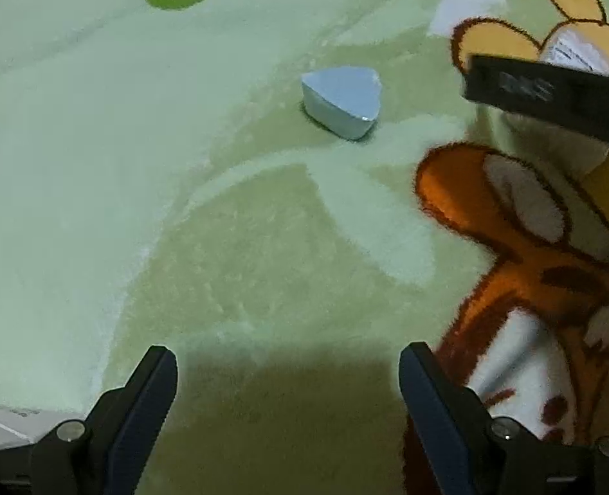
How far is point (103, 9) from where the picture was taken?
23.1 centimetres.
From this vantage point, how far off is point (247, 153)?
18.9 centimetres.
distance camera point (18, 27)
23.4 centimetres.
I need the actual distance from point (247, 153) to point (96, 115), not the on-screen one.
9.8 centimetres.
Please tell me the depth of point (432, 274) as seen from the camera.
16.6 centimetres.
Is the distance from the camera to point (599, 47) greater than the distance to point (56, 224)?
Yes.
